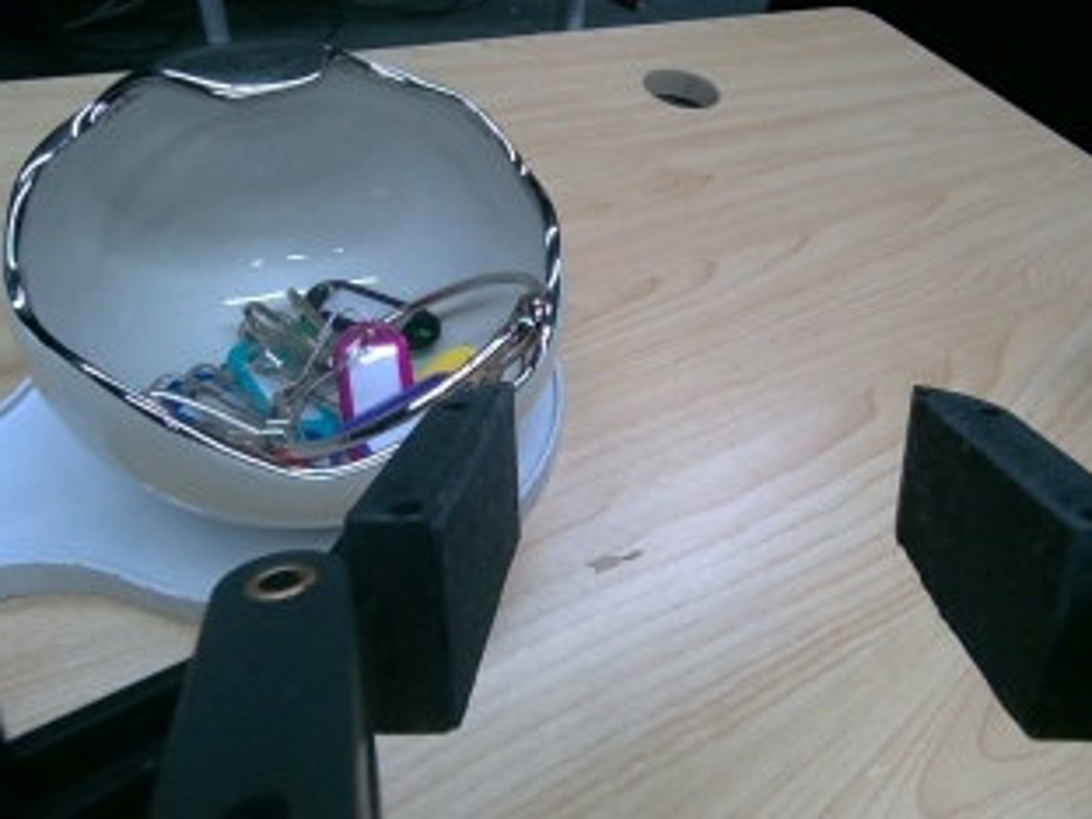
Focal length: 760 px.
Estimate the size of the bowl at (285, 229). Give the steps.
True span: about 12.4 cm
Edges: (277, 42), (287, 525)
Span in pixels = sqrt((287 - 277)^2 + (525 - 42)^2) = 483 px
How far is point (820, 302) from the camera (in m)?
0.358
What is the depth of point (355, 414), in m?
0.218
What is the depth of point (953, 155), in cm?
48.2
